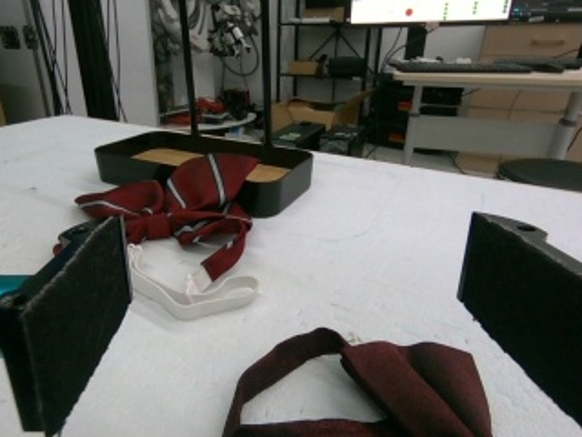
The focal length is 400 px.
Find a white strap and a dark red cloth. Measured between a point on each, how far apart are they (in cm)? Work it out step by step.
White strap: pixel (191, 304), depth ≈ 20.5 cm
Dark red cloth: pixel (421, 377), depth ≈ 14.6 cm
Gap across the image ≈ 9.5 cm
Depth gap = 20.5 - 14.6 = 5.9 cm
Straight-line distance = sqrt(gap across the image^2 + depth gap^2) = sqrt(9.5^2 + 5.9^2) = 11.2 cm
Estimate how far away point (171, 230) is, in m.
0.275
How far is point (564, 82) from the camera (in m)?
1.175
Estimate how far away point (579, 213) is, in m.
0.311
